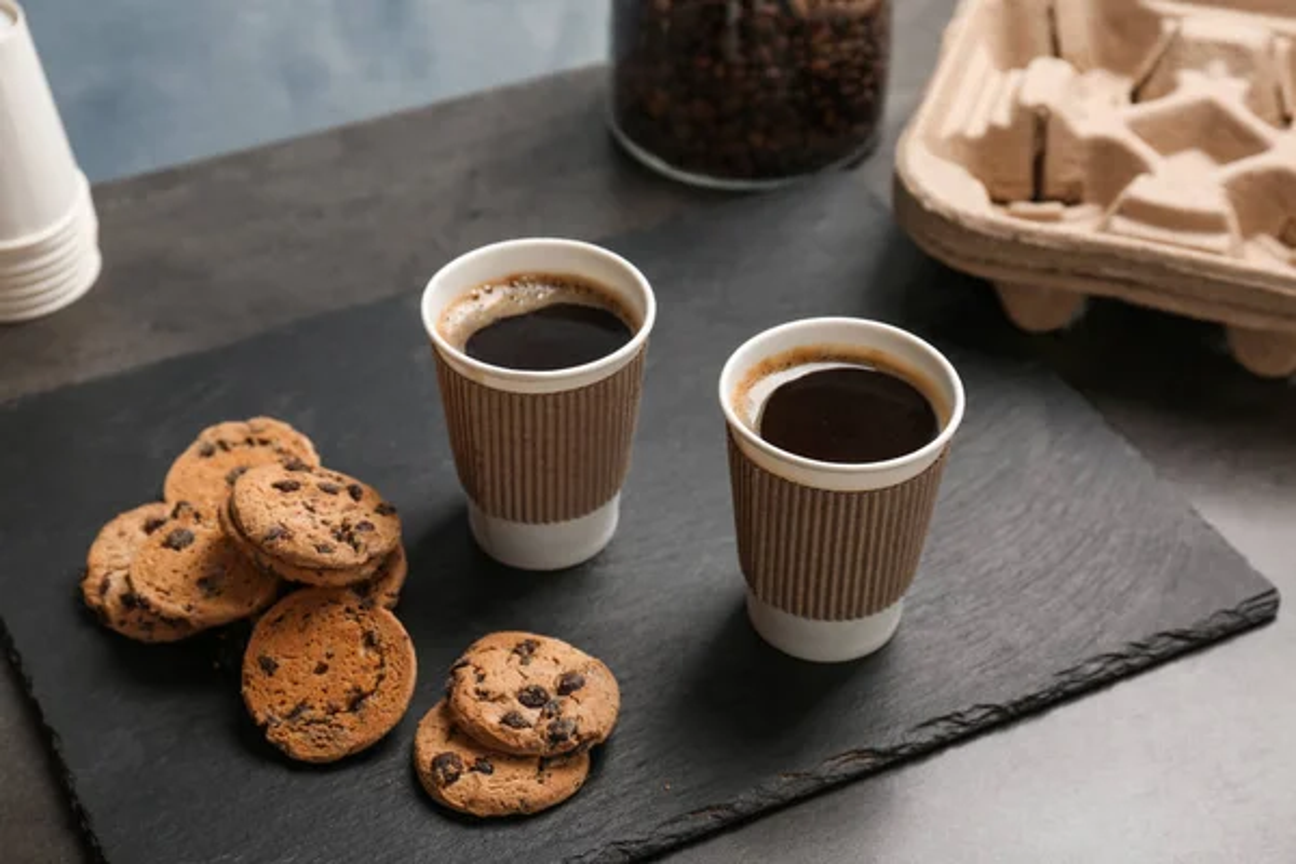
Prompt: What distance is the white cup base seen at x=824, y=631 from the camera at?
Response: The white cup base seen at x=824, y=631 sits about 81.6 cm away.

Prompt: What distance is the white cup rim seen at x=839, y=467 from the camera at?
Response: The white cup rim seen at x=839, y=467 sits about 75.6 cm away.

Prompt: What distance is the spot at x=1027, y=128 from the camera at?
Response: The spot at x=1027, y=128 sits about 98.0 cm away.

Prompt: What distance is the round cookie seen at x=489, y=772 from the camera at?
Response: The round cookie seen at x=489, y=772 sits about 77.3 cm away.

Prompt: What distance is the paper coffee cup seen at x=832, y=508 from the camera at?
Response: The paper coffee cup seen at x=832, y=508 sits about 77.0 cm away.

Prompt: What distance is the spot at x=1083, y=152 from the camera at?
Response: The spot at x=1083, y=152 sits about 97.5 cm away.

